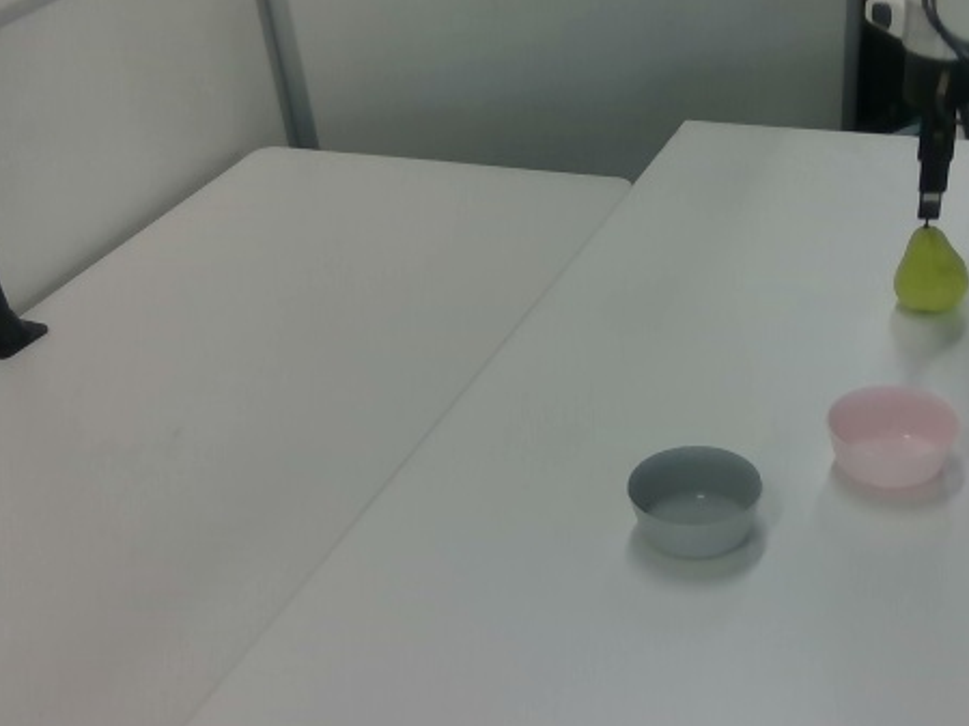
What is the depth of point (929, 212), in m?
1.326
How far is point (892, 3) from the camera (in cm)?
124.6
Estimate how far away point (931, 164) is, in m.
1.272
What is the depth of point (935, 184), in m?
1.288
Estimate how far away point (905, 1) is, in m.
1.221
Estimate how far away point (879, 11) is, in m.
1.269
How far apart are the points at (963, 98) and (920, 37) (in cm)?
7.8
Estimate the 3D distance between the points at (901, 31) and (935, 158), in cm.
12.4
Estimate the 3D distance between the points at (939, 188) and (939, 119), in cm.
6.5
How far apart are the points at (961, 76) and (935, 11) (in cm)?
15.3
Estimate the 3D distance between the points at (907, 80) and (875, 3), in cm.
8.1
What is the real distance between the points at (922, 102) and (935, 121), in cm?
2.3
